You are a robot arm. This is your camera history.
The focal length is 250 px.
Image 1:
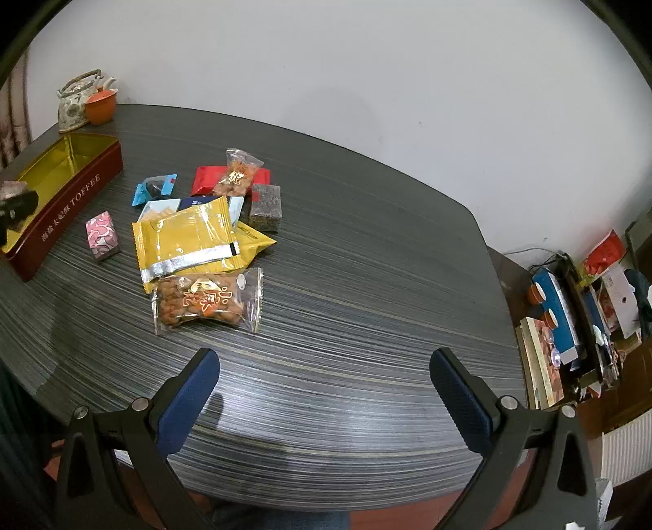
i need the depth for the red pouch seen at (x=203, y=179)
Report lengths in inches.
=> approx. 11.1 inches
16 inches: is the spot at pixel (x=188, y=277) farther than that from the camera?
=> nope
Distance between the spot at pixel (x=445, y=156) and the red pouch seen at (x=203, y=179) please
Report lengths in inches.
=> approx. 19.1 inches
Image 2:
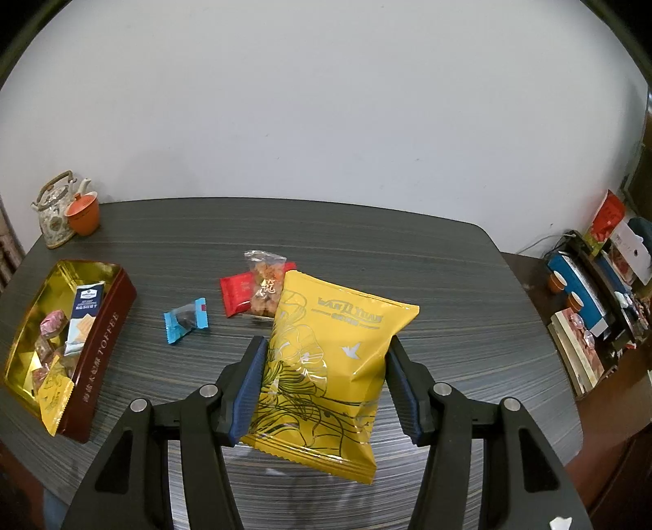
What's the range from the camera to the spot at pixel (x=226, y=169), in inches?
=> approx. 17.1 inches
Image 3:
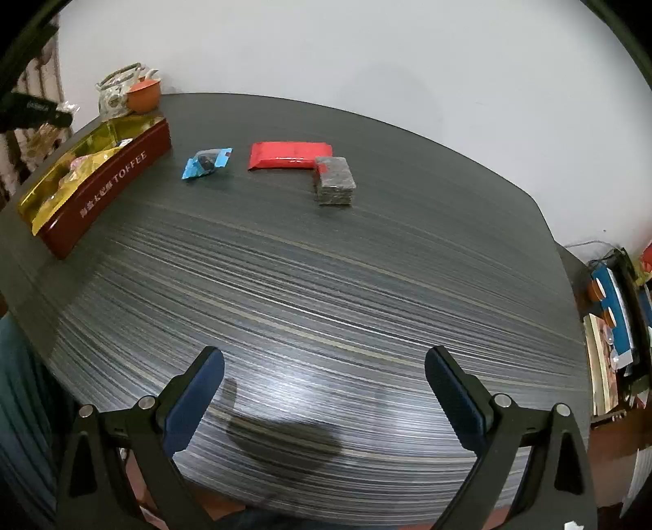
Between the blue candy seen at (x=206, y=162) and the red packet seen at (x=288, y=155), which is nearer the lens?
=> the blue candy
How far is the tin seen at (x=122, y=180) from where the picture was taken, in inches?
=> approx. 8.6 inches
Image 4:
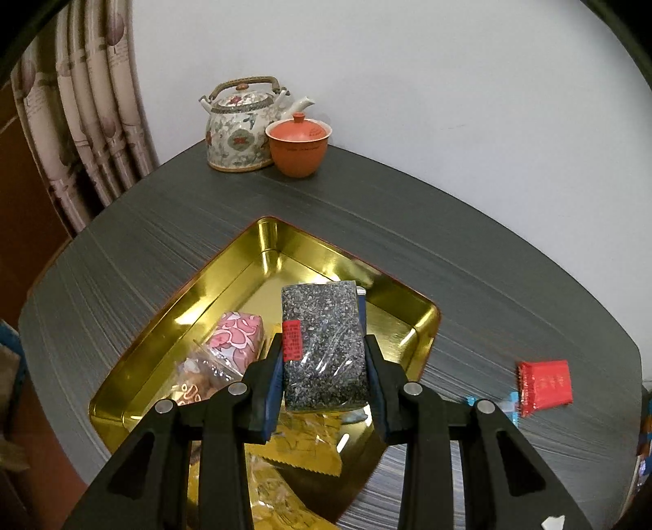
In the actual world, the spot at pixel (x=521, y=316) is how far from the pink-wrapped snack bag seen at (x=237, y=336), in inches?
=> approx. 12.3 inches
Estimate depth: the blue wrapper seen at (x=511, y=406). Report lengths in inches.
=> approx. 6.1 inches
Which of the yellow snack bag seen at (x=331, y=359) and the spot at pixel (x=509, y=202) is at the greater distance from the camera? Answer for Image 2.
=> the spot at pixel (x=509, y=202)
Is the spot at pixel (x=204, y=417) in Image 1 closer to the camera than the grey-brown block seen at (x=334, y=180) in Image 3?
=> yep
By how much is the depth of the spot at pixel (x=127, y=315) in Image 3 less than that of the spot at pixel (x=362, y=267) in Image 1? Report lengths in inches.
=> 5.9 inches
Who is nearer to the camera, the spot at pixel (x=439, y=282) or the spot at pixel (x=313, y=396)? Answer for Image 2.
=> the spot at pixel (x=313, y=396)
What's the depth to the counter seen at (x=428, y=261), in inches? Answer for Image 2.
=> approx. 16.4 inches
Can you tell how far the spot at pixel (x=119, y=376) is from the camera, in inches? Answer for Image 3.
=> approx. 5.1 inches
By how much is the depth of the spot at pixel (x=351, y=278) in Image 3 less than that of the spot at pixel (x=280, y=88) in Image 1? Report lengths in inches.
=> 7.1 inches
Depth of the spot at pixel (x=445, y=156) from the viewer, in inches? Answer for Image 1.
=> approx. 18.4 inches
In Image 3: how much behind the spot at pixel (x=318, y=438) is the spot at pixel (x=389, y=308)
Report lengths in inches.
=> approx. 2.5 inches
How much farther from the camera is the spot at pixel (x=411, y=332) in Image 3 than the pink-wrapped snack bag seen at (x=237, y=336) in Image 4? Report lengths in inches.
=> 1.2 inches
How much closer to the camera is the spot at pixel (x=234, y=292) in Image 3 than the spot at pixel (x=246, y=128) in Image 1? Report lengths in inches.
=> 9.1 inches
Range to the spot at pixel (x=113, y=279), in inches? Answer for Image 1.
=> approx. 7.2 inches
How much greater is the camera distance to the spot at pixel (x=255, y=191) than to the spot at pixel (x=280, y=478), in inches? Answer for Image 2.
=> approx. 12.0 inches
